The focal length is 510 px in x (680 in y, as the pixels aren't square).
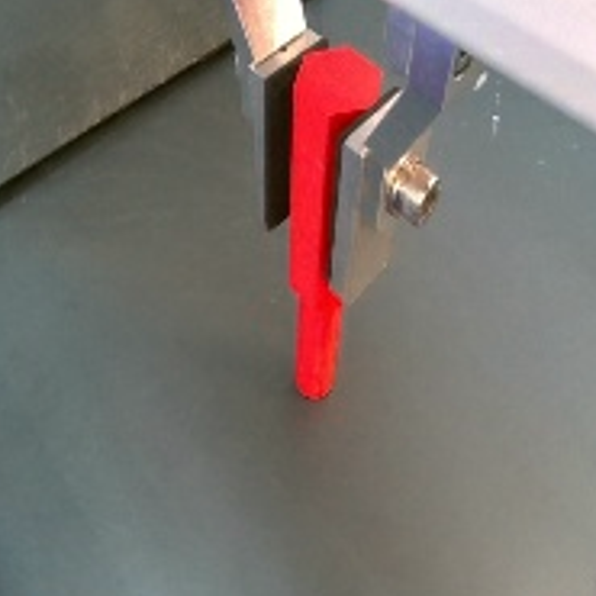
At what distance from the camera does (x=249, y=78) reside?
0.440 feet

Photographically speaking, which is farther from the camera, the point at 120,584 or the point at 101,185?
the point at 101,185

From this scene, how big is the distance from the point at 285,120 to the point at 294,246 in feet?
0.09

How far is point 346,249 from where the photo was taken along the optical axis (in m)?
0.14

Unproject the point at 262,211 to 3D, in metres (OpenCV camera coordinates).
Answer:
(-0.011, -0.019, 0.153)

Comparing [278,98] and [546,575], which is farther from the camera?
[546,575]

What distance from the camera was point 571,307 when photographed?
22.4 centimetres

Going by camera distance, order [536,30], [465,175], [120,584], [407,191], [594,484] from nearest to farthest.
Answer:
1. [536,30]
2. [407,191]
3. [120,584]
4. [594,484]
5. [465,175]

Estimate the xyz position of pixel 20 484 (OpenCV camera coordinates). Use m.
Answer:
(-0.098, 0.050, 0.173)

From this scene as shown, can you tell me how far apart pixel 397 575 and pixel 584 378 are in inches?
4.08

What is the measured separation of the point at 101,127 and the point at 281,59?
0.17m

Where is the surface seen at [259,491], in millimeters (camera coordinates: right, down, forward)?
(-14, 52, 177)

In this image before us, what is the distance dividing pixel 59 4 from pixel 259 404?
179 mm

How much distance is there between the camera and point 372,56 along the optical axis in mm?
313

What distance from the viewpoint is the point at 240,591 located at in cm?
16.0

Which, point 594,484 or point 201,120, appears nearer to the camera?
point 594,484

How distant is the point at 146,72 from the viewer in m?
0.27

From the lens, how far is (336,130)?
0.13 metres

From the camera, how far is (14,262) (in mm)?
222

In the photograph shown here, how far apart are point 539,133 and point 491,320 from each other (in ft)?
0.36

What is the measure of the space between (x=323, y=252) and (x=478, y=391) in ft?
0.30

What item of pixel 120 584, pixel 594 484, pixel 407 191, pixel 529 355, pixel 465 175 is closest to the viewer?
pixel 407 191

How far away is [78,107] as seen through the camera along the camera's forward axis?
0.25 metres
